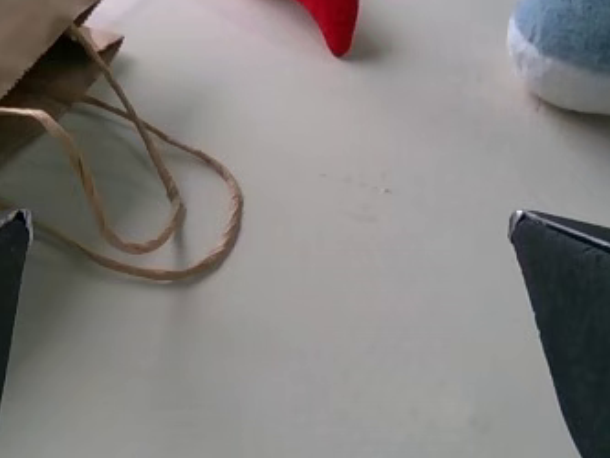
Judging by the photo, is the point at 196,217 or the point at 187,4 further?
the point at 187,4

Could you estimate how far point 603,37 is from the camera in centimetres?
32.1

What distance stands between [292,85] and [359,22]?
7.4 centimetres

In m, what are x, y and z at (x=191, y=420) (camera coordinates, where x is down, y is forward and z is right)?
(0.059, 0.225, -0.036)

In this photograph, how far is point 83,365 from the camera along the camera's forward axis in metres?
0.23

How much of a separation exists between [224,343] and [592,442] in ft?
0.55

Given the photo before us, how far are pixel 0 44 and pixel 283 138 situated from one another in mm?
126

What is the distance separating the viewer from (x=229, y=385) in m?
0.24

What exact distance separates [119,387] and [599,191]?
22.6cm

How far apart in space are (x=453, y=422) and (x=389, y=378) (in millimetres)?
24

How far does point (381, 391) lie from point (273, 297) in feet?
0.16

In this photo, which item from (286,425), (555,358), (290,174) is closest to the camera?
(555,358)

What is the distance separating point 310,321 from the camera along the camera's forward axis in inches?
10.21

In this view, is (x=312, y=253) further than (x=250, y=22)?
No

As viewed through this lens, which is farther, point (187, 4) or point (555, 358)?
point (187, 4)

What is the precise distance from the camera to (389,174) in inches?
12.53

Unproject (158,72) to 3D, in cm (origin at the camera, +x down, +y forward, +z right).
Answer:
(-7.6, 33.9, -7.1)

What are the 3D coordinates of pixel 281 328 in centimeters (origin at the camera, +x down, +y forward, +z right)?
(3.4, 25.5, -0.9)

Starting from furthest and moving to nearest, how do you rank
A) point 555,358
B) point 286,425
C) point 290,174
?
1. point 290,174
2. point 286,425
3. point 555,358

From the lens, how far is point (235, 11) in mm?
385

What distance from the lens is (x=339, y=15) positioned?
0.36m

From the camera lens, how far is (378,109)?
1.142 feet

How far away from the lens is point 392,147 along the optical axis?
331mm
